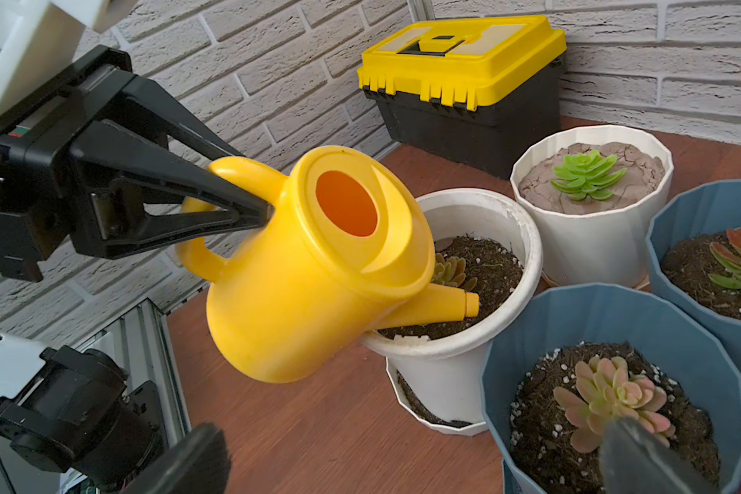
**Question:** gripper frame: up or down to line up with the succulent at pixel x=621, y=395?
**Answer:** down

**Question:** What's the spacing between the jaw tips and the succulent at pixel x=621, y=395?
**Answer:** 0.189 m

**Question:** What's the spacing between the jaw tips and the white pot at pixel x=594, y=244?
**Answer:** 0.296 m

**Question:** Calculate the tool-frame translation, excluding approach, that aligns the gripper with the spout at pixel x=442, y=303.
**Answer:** 0.016 m right, 0.083 m down

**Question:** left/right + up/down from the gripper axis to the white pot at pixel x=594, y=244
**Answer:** 0.153 m right, 0.084 m down

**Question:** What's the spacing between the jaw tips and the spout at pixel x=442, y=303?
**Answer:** 0.180 m

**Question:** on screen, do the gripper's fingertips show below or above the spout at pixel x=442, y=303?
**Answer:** below

